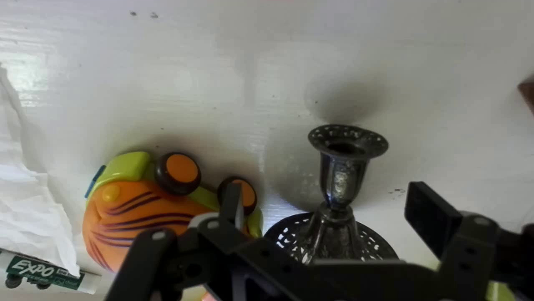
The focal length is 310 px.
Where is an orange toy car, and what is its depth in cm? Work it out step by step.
Pixel: (145, 195)
Edge pixels: (83, 222), (247, 181)
Size in the image = √((247 − 83)² + (222 − 181)²) = 169 px
Actual size ≈ 10.3 cm
Depth = focal length × actual size / size in the image = 310 × 10.3 / 169 = 18.9 cm
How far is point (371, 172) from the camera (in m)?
0.212
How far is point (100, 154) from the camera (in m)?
0.207
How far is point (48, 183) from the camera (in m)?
0.228
